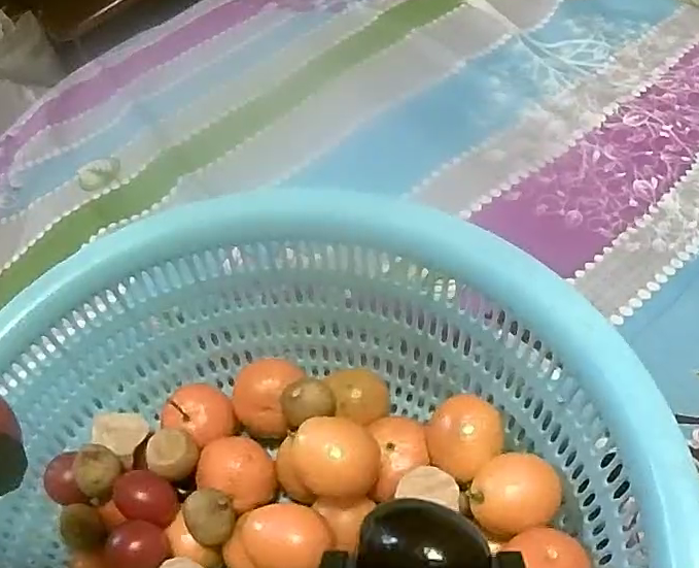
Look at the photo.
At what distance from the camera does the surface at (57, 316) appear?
The surface at (57, 316) sits about 294 millimeters away.

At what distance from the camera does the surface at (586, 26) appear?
The surface at (586, 26) sits about 504 millimeters away.

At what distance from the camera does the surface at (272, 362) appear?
The surface at (272, 362) sits about 328 millimeters away.

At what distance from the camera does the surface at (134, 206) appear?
The surface at (134, 206) sits about 459 millimeters away.

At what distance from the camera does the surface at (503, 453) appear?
The surface at (503, 453) sits about 256 millimeters away.

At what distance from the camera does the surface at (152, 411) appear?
The surface at (152, 411) sits about 337 millimeters away.

